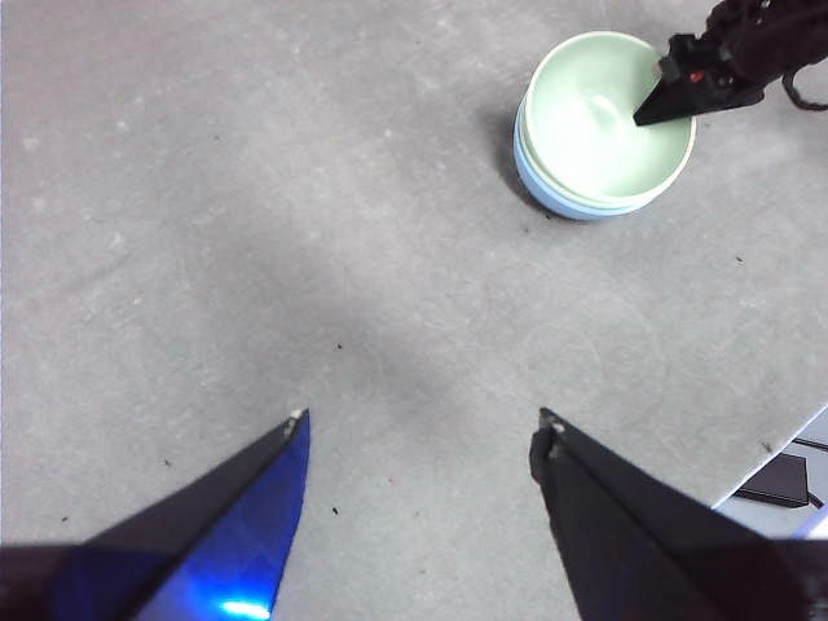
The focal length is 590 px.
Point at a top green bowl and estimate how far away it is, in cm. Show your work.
Location: (593, 80)
Edges: (562, 44), (646, 199)
Apparent size = sqrt((646 - 562)^2 + (199 - 44)^2) = 176 px
Real size ≈ 14.1 cm
Depth = focal length * real size / apparent size = 590 * 14.1 / 176 = 47.3 cm
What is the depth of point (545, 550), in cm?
40.5
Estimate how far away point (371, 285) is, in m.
0.49
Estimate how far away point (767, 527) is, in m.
1.20
